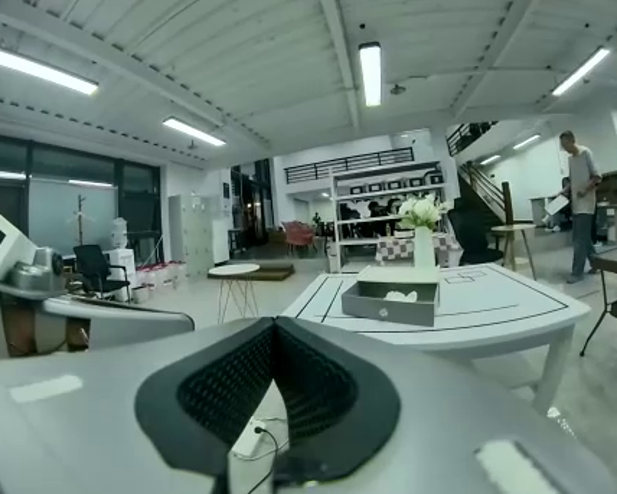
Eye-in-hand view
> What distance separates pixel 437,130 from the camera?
330 cm
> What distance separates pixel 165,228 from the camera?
384 cm
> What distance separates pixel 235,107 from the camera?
260 cm
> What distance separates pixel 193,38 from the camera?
122 cm
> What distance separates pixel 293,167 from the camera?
520 cm
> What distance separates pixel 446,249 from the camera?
218 cm
